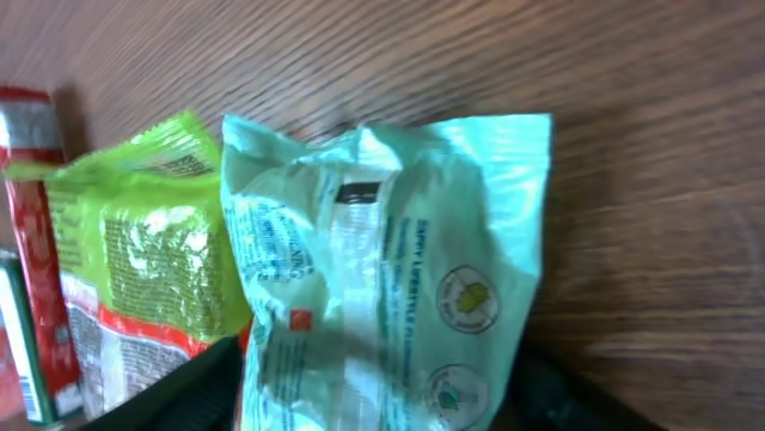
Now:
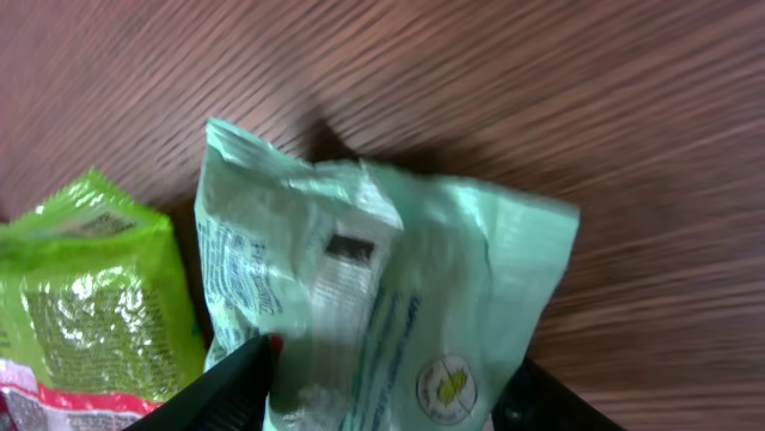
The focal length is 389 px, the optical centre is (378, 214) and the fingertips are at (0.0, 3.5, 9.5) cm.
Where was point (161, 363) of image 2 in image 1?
[213, 306]
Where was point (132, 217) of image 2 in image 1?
[211, 162]
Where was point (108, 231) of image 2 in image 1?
[188, 172]
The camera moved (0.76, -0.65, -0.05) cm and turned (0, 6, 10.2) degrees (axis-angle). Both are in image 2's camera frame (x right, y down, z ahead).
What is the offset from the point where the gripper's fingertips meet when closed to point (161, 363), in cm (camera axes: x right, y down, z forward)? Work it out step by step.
Match in image 1: (213, 306)
Lens distortion: small
Corrected for the turn = (213, 306) rotated by (0, -6, -10.2) degrees = (183, 343)
Shift in x = 183 - 161 = 22 px
Pixels from centre = 183 - 378 = -195 px
Depth = (focal length * move right - pixels from centre * move ahead) / shift = (389 * 0.76 - (-195) * (-0.05)) / 22 = (295.64 - 9.75) / 22 = 285.89 / 22 = 13.0 cm
Right of the camera = (x - centre x) * depth / focal length = (161 - 378) * 13.0 / 389 = -7.3 cm
Down from the camera = (y - centre y) * depth / focal length = (363 - 214) * 13.0 / 389 = 5.0 cm
Offset = (right, down, depth) - fingertips = (-7.3, 5.0, 13.0) - (0.0, 3.5, 9.5) = (-7.3, 1.5, 3.5) cm
If I closed now, would that point be between the fingertips? no
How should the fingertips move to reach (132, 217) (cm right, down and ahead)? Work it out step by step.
Match in image 1: (211, 162)
Lens distortion: small, but there's too little parallax to triangulate reliably
Estimated depth ≈ 11.3 cm
Right of the camera = (x - centre x) * depth / focal length = (132 - 378) * 11.3 / 389 = -7.1 cm
Down from the camera = (y - centre y) * depth / focal length = (217 - 214) * 11.3 / 389 = 0.1 cm
Offset = (right, down, depth) - fingertips = (-7.1, 0.1, 11.3) - (0.0, 3.5, 9.5) = (-7.1, -3.4, 1.8) cm
If I closed now, would that point be between the fingertips? no
